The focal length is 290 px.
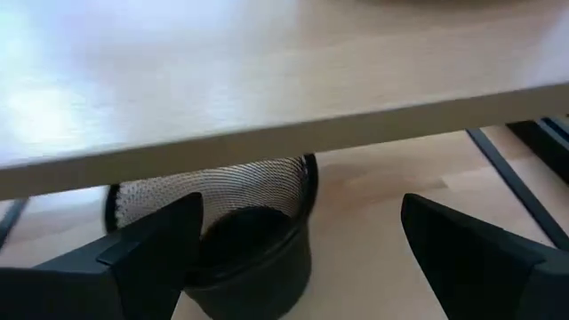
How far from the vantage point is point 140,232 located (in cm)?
7.3

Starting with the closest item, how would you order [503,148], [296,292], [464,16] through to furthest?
1. [464,16]
2. [296,292]
3. [503,148]

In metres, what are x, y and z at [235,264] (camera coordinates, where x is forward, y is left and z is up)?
(0.102, 0.017, -0.037)

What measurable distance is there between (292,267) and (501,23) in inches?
5.06

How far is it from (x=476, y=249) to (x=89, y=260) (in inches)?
3.53

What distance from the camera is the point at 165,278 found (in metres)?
0.078

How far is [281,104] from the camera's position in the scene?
0.073 metres

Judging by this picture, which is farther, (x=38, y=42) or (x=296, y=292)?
(x=296, y=292)

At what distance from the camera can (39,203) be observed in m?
0.247

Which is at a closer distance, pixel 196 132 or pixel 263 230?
pixel 196 132

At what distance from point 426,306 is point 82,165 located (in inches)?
7.41

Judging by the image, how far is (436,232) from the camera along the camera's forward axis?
0.086 meters

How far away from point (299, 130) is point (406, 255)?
6.33 inches

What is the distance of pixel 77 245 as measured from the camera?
0.218 metres

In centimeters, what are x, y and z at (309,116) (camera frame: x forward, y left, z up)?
(6.9, -0.6, 1.0)

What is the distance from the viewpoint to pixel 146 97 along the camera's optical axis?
80mm

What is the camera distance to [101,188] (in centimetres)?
25.2
